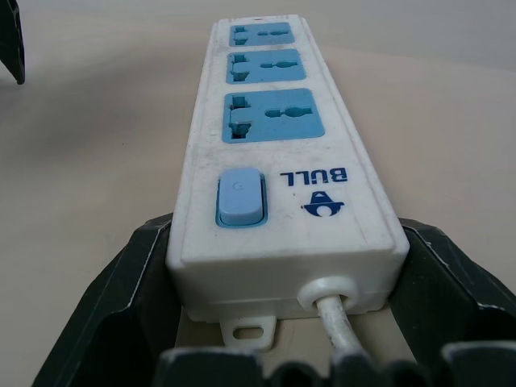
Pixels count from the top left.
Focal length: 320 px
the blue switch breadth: 0.010 m
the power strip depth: 0.074 m
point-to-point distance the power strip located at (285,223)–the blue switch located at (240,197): 0.012 m
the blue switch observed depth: 0.076 m
